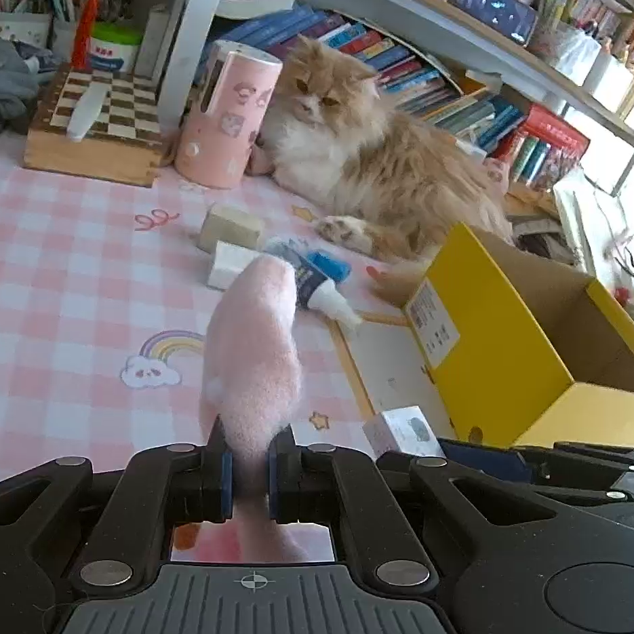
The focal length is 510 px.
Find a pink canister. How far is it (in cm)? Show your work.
Pixel: (222, 123)
Edge pixels: (194, 104), (260, 128)
Size in pixels = sqrt((260 - 194)**2 + (128 - 104)**2) = 70 px
Actual size ~ 7.9 cm
Distance from the camera = focal length * actual size / size in pixels = 510 * 7.9 / 70 = 57.6 cm
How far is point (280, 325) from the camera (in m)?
0.15
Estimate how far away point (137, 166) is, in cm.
51.3
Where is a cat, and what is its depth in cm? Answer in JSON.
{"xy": [391, 178], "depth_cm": 59.9}
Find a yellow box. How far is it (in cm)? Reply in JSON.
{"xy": [534, 356], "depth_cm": 33.2}
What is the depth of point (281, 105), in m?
0.64
